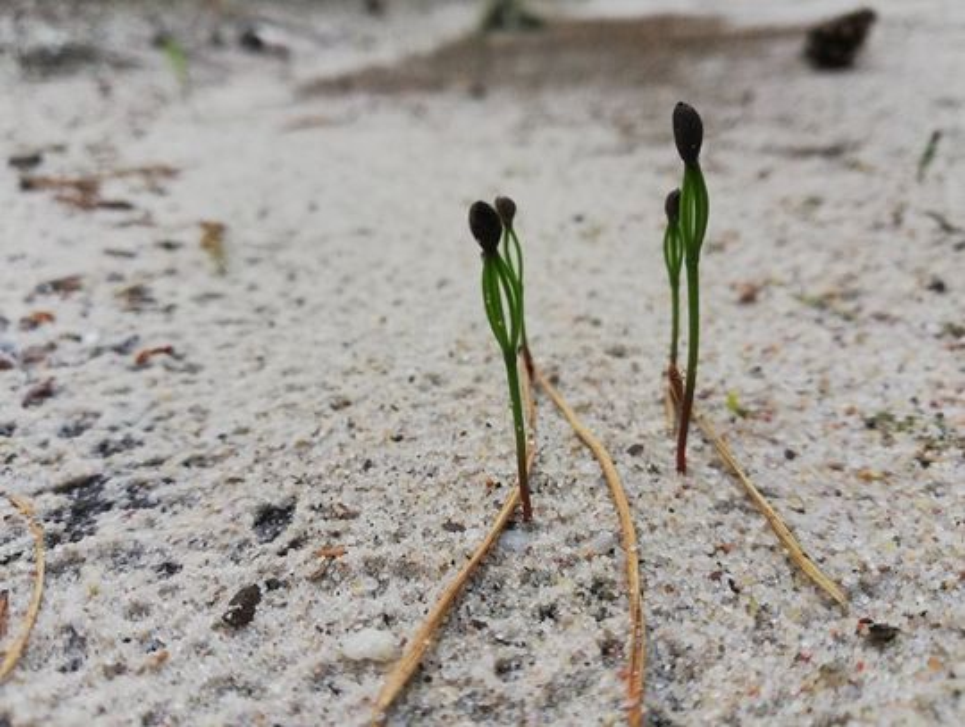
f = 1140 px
Prompt: Less than 6.4 cm from the camera: is that where the pine seedling near column 692, row 254 is? True or false?
Response: False.

Prompt: Is the brown pine needle near column 771, row 515 nearer to the point the photo was taken from than the bit of debris near column 839, row 40? True or false?
Response: True.

Prompt: Let me know the depth of the sprout tip near column 688, row 133. Roughly is fine.
Response: 12 cm.

Prompt: From where this photo was taken, how far away is the dry plant stalk near column 451, row 590? Roughly is fine.
Response: 12 cm.

